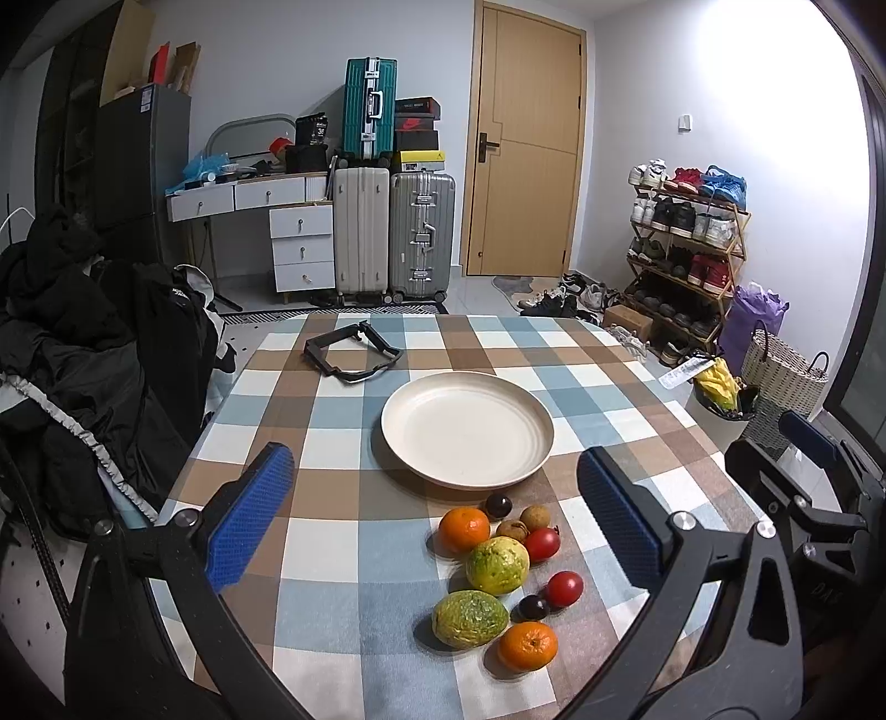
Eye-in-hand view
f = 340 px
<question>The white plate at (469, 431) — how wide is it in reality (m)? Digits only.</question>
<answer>0.195</answer>
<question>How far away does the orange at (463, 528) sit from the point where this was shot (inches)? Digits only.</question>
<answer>9.5</answer>
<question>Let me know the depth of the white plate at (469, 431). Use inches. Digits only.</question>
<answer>15.4</answer>
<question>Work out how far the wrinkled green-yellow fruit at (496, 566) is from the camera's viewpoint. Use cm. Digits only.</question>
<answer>20.1</answer>
